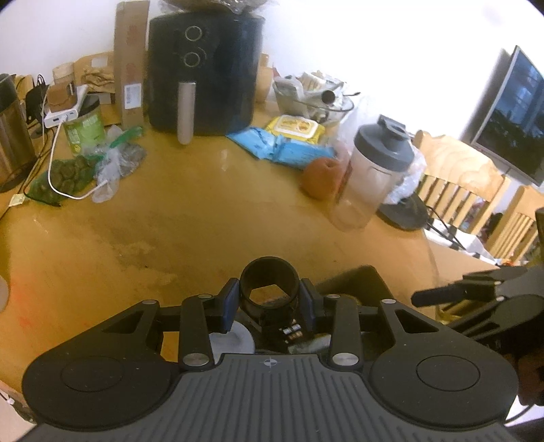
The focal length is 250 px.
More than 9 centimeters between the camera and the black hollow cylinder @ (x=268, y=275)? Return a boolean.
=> true
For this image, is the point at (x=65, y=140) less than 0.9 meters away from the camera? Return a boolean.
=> true
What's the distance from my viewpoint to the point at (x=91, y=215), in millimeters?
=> 357 millimeters
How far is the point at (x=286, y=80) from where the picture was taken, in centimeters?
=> 51.0 centimeters
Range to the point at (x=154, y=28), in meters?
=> 0.343 meters
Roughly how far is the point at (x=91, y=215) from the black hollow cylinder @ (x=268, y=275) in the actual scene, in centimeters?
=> 36.6 centimeters
